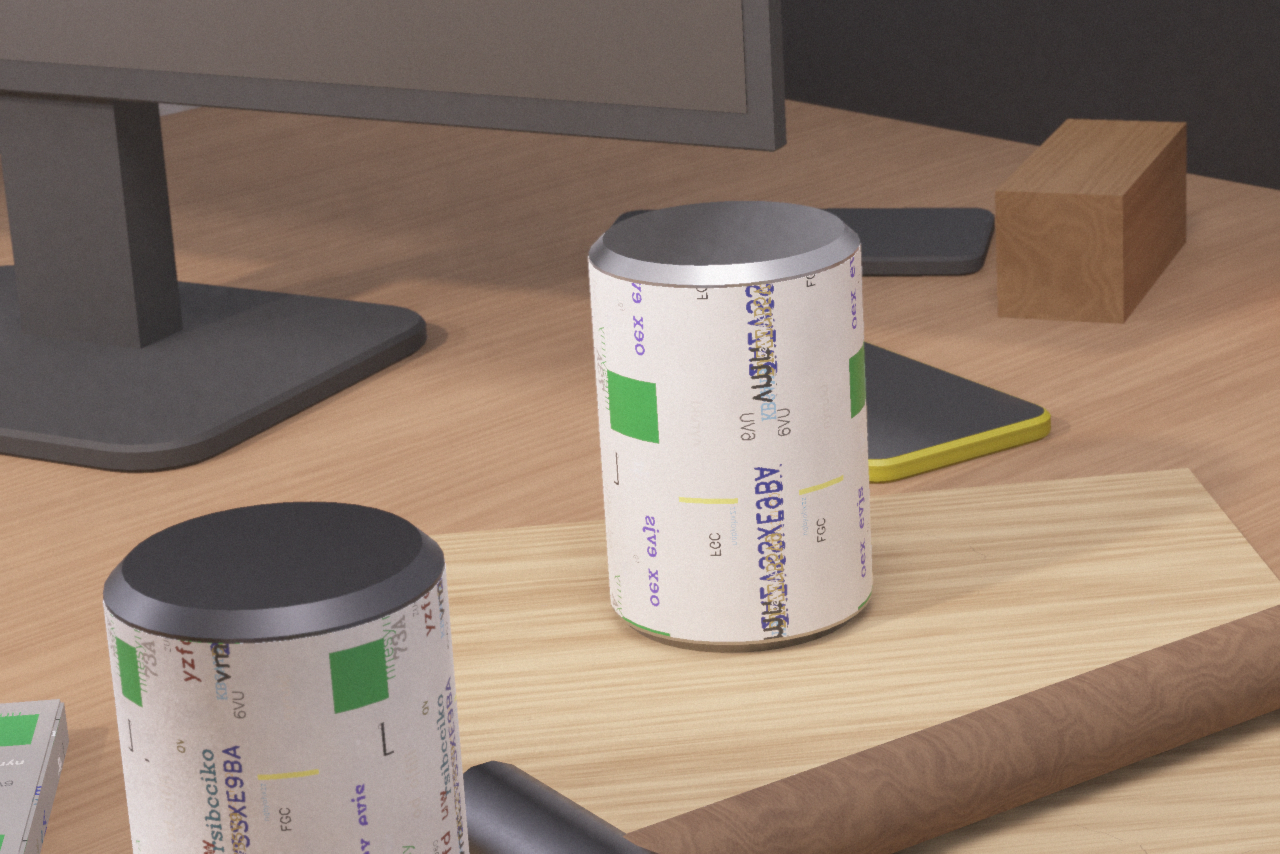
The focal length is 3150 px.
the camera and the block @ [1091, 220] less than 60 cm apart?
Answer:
no
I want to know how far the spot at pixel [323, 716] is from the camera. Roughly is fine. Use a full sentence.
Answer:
From where the picture was taken, the spot at pixel [323, 716] is about 59 cm away.
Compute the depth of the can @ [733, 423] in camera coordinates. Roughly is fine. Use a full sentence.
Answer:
Seen from the camera, the can @ [733, 423] lies at a depth of 84 cm.
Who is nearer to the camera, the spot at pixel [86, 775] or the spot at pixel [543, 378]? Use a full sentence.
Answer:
Of the spot at pixel [543, 378] and the spot at pixel [86, 775], the one nearer the lens is the spot at pixel [86, 775].
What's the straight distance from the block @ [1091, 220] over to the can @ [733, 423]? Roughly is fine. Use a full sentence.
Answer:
Measured point to point, the block @ [1091, 220] and the can @ [733, 423] are 32 cm apart.
